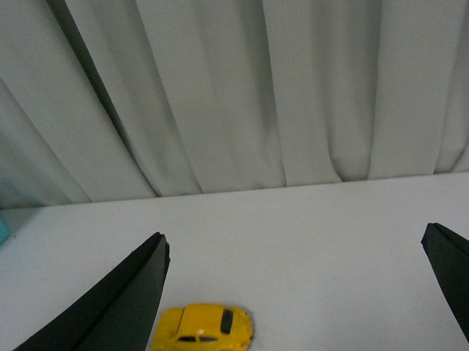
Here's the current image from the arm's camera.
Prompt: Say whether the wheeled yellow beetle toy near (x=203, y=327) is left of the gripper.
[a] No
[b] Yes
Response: b

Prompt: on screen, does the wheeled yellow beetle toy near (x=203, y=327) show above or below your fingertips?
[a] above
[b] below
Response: b

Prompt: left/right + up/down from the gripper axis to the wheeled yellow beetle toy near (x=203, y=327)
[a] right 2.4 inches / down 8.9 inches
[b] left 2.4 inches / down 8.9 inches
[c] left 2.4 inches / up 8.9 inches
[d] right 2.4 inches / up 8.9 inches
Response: b

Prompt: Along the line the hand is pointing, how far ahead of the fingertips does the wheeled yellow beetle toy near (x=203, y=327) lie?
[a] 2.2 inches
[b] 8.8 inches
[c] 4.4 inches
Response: c

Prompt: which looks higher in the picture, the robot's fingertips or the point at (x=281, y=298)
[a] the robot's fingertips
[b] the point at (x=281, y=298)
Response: a

